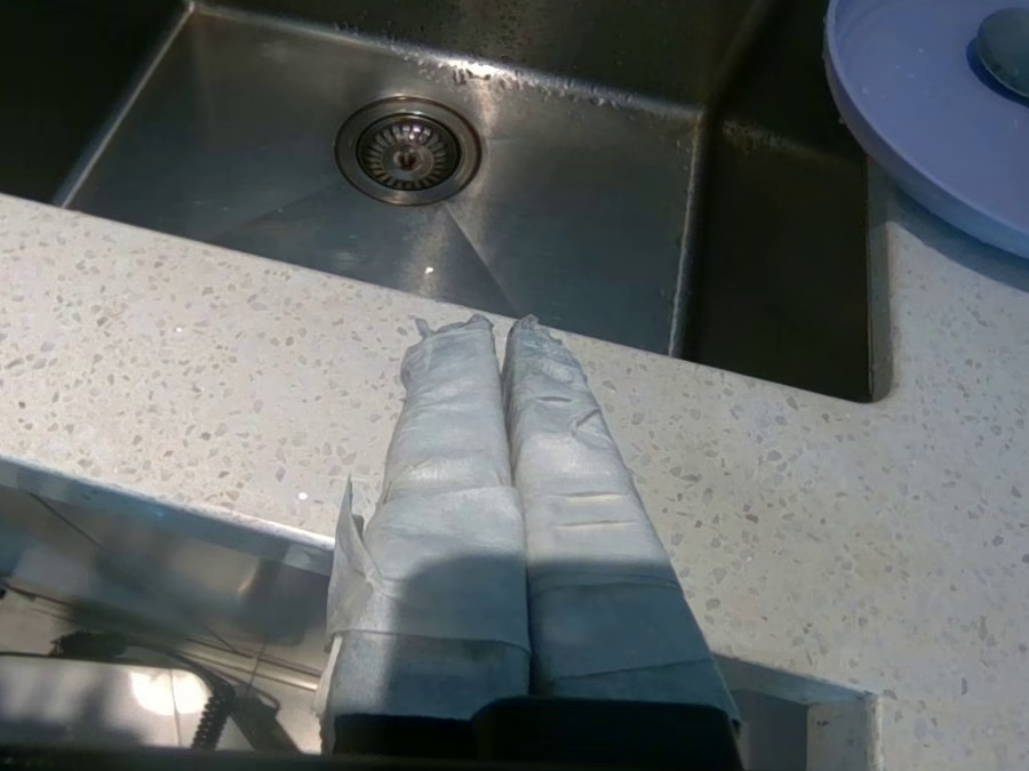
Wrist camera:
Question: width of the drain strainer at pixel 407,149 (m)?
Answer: about 0.120 metres

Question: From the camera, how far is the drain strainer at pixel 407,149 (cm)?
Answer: about 61.3 centimetres

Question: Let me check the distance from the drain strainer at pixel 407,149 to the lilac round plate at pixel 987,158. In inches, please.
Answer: about 16.0 inches

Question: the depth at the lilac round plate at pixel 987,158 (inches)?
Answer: about 12.6 inches

